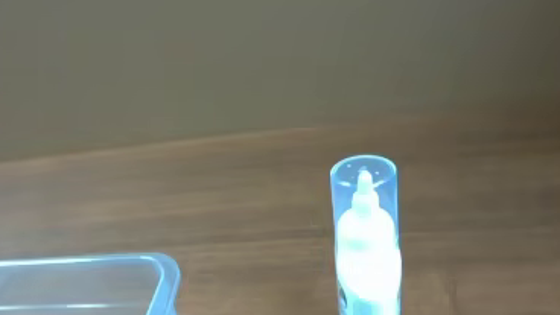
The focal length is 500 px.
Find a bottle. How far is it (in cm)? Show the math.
Position in the image: (364, 174)
Edge pixels: (339, 282), (401, 279)
Size in the image = sqrt((401 - 339)^2 + (282 - 279)^2) = 62 px
Physical size: about 2.8 cm
Distance from the camera = focal length * physical size / size in the image = 500 * 2.8 / 62 = 22.6 cm
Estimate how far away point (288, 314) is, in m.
0.347
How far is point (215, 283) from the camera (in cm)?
38.7
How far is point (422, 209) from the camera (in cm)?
42.2
